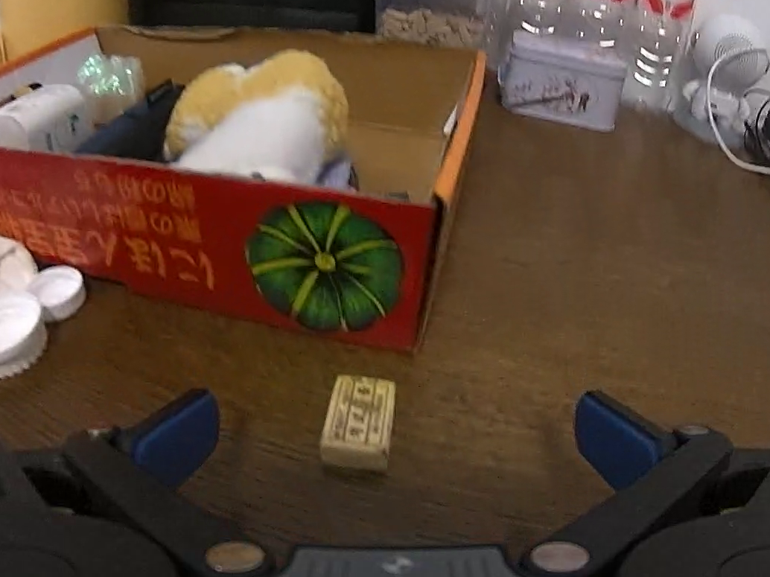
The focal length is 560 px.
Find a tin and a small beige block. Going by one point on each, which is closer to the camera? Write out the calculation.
Tin: pixel (561, 84), depth ≈ 45.1 cm
Small beige block: pixel (357, 423), depth ≈ 17.8 cm
Comparison: 17.8 < 45.1
Closer to the camera: small beige block
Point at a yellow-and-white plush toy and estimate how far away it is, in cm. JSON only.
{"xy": [256, 115], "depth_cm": 23.1}
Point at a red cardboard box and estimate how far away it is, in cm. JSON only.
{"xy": [159, 217], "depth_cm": 20.3}
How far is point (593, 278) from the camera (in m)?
0.28
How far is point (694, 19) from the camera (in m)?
0.48
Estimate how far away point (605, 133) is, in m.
0.46
